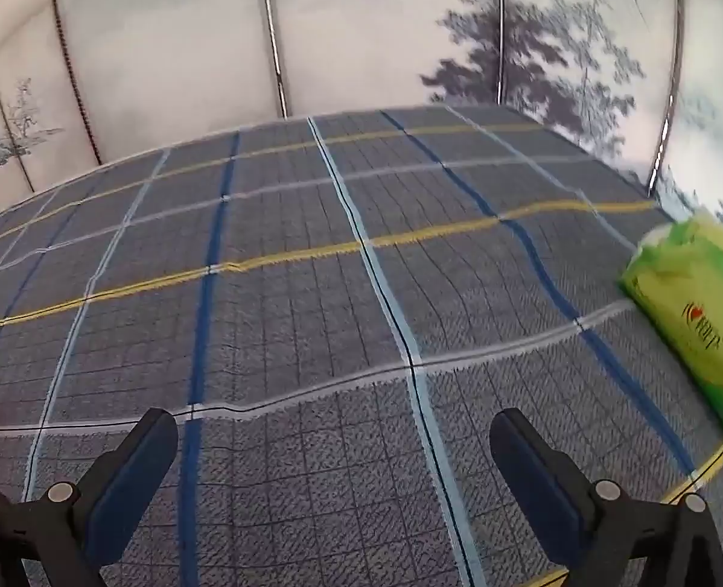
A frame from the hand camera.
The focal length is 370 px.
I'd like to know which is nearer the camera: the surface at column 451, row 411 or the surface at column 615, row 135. the surface at column 451, row 411
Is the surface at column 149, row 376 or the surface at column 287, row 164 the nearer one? the surface at column 149, row 376
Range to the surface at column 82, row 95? 23.8 in
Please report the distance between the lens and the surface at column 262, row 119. 30.3 in
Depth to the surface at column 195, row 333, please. 7.5 in
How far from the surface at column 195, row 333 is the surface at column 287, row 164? 8.9 in
